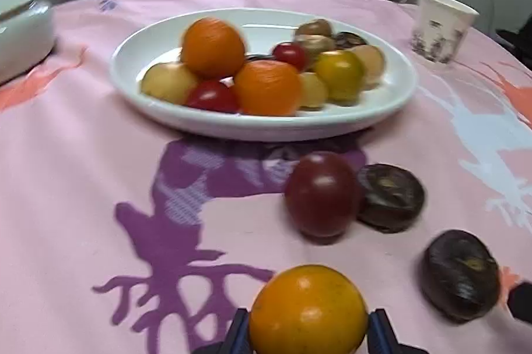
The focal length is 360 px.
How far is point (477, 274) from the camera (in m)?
0.155
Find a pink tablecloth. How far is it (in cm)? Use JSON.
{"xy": [18, 235], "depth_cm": 14.9}
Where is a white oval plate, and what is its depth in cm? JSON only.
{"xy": [135, 55], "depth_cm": 26.0}
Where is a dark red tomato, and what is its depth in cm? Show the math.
Location: (322, 195)
Edges: (301, 234), (345, 157)
Span in the image = √((345 − 301)² + (234 − 157)²) = 89 px
Physical span ≈ 4.3 cm
Distance from the camera = focal length × physical span ÷ span in the image = 360 × 4.3 ÷ 89 = 17.4 cm
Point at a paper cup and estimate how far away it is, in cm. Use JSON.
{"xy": [439, 25], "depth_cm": 33.0}
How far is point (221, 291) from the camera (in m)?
0.153
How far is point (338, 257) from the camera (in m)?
0.175
